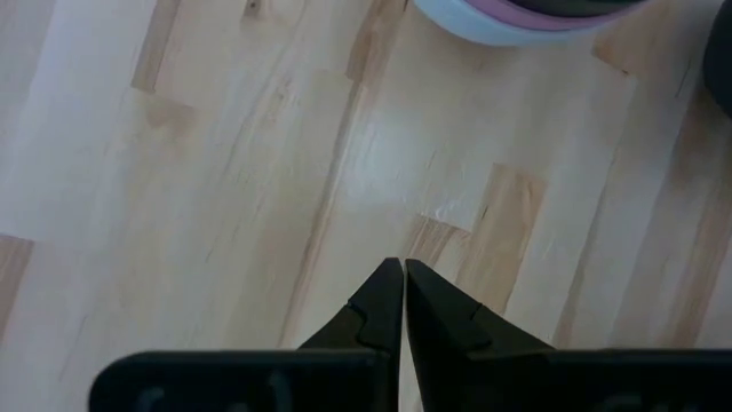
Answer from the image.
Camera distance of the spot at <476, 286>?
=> 0.249 m.
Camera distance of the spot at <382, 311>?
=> 0.071 m.
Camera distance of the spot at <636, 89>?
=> 0.261 m.
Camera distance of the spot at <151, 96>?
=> 0.204 m.
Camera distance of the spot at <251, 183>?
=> 0.217 m.
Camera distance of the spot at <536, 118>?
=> 0.248 m.
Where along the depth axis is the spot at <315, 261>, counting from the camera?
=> 0.228 m.
